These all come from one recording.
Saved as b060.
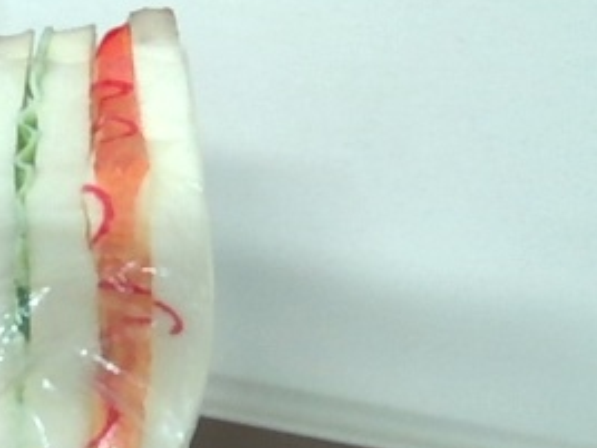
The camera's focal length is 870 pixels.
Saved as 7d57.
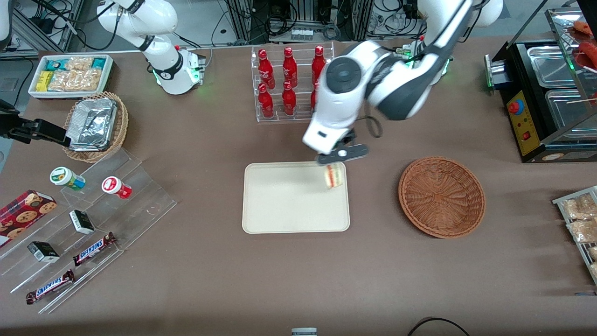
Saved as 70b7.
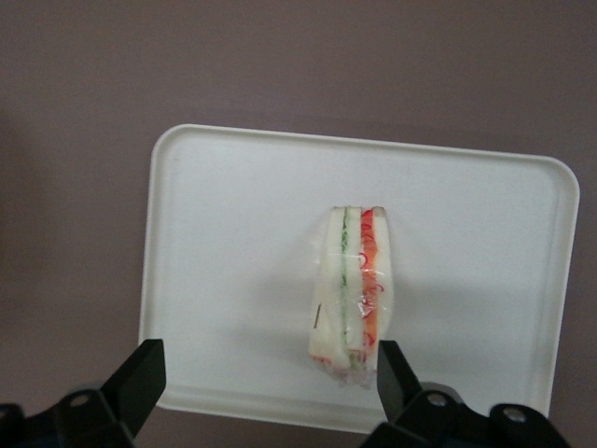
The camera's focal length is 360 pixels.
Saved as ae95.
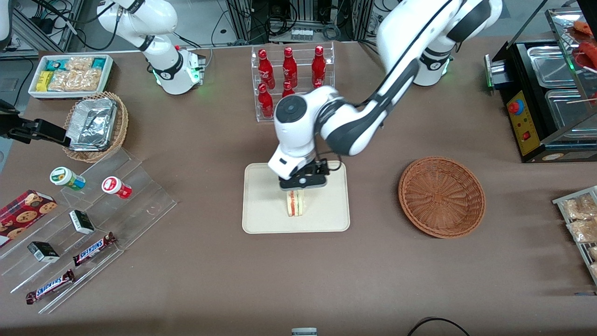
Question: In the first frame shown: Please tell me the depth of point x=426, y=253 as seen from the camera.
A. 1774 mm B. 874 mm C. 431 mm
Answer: C

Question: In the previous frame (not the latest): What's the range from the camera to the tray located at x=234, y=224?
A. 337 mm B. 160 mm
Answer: A

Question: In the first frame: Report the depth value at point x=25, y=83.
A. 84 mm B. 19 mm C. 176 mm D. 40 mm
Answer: C

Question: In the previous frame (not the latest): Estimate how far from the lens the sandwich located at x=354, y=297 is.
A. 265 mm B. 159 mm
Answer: A

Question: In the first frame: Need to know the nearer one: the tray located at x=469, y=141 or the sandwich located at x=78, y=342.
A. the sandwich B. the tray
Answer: A

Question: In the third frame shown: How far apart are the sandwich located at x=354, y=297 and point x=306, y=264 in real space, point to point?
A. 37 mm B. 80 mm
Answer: B

